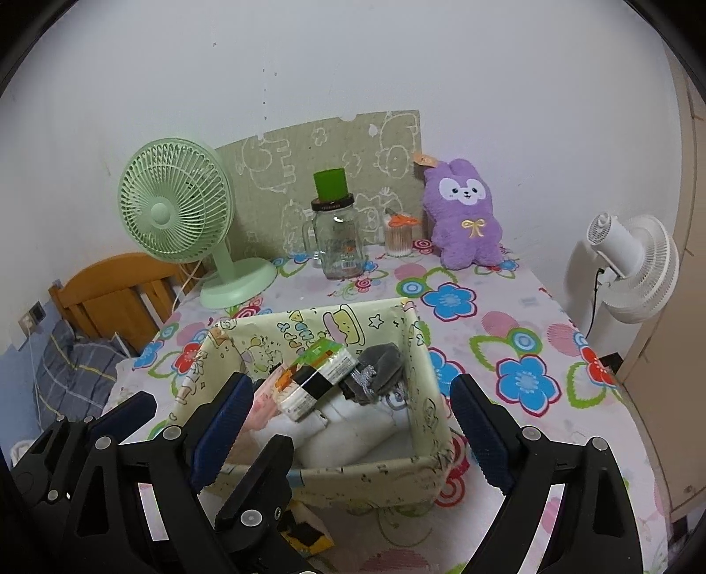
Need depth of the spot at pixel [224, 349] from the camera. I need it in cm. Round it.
Depth: 25 centimetres.
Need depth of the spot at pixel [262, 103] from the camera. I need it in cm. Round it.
Depth: 41 centimetres.
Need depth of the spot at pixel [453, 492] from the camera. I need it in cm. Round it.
Depth: 17 centimetres.
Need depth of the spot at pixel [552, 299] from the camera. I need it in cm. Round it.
Depth: 34 centimetres.
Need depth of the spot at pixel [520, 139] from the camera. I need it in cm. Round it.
Depth: 43 centimetres.
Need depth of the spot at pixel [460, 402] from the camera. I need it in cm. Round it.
Depth: 10 centimetres.
